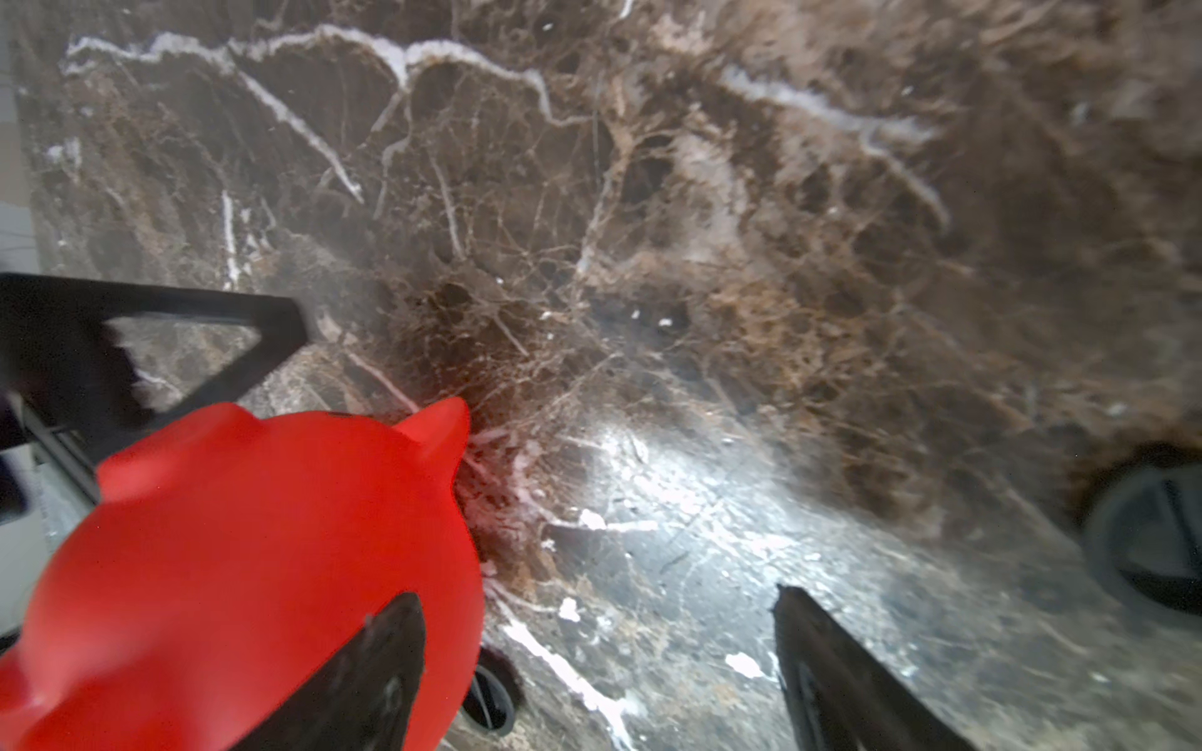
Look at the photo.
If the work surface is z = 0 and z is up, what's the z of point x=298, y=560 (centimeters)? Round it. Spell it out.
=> Seven centimetres
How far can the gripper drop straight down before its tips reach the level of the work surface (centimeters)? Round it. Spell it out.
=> Five centimetres
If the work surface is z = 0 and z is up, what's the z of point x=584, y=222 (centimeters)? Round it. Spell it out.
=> Zero centimetres
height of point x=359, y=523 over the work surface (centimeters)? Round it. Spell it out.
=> Six centimetres
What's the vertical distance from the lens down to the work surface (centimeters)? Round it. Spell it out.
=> Twelve centimetres
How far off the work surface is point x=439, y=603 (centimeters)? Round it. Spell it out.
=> Five centimetres
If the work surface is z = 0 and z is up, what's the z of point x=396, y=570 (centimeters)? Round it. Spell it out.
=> Five centimetres
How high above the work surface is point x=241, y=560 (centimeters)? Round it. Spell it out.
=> Eight centimetres
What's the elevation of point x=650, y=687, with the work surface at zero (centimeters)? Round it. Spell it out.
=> Zero centimetres
